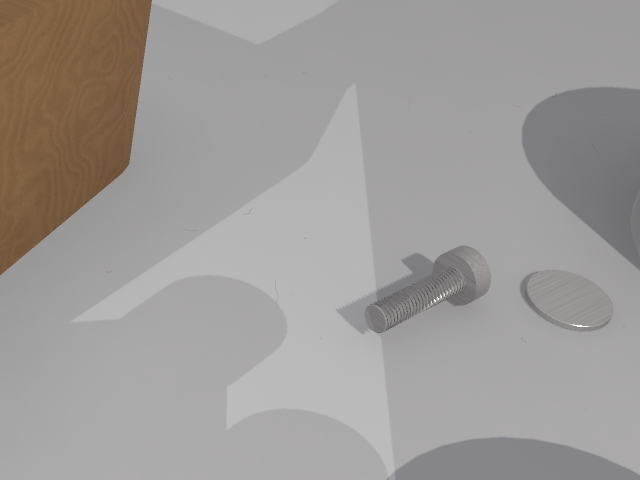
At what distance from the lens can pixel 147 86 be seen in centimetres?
42.2

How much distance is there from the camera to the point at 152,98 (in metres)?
0.42

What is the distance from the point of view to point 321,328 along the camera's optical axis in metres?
0.34

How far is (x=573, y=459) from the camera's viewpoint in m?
0.32

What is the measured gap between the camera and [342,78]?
453mm

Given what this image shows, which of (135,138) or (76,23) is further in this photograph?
(135,138)

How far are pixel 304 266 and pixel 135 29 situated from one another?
3.09 inches

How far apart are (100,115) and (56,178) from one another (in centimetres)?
2.2

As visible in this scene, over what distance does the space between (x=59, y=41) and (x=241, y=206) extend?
0.281ft

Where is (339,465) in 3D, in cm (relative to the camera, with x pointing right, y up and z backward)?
(0.4, -5.2, -30.2)

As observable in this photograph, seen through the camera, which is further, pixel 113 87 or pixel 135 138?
pixel 135 138

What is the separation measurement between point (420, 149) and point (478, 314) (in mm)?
83

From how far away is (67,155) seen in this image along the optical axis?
1.117ft

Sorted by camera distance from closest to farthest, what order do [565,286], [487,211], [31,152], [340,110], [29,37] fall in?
[29,37] < [31,152] < [565,286] < [487,211] < [340,110]

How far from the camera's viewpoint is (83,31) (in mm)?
321

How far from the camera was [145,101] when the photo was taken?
41.4 centimetres

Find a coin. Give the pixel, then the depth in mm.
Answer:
(568,300), 369 mm

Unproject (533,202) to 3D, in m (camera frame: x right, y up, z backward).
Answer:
(0.067, 0.012, -0.412)
